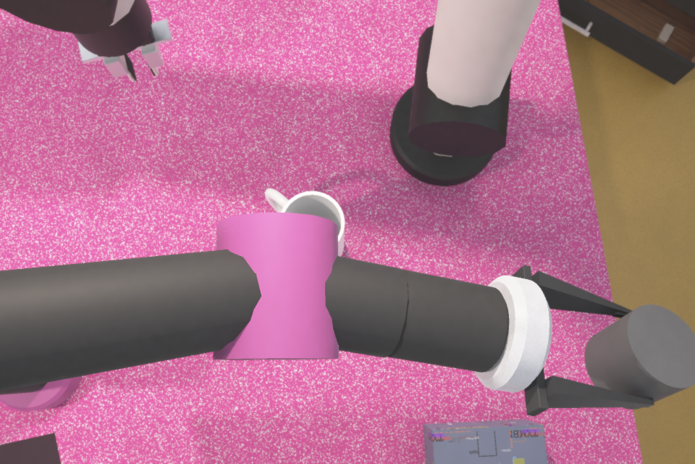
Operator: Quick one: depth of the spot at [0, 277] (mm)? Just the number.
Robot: 285
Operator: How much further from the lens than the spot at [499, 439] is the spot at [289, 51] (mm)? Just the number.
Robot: 161
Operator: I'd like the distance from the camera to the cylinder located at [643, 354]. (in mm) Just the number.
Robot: 399
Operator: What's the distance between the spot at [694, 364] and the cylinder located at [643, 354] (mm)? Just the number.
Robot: 38
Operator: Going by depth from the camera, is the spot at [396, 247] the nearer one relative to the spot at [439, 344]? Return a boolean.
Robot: False
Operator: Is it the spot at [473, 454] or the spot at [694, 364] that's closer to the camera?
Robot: spot at [694, 364]
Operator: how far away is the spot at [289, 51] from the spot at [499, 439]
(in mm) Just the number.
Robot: 513
